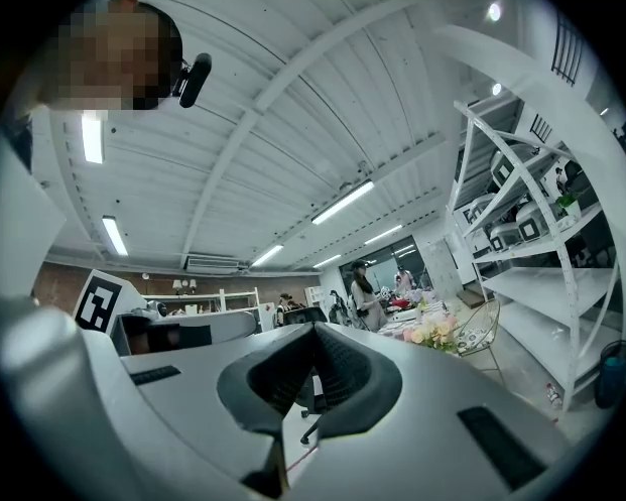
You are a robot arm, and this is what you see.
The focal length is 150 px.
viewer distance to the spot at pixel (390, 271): 465 cm.
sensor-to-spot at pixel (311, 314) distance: 106 cm.
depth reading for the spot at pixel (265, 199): 237 cm.
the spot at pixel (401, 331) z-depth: 109 cm.
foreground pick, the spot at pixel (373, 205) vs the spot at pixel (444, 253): The spot at pixel (373, 205).
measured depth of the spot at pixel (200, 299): 323 cm.
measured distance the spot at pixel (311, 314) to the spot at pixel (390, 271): 442 cm.
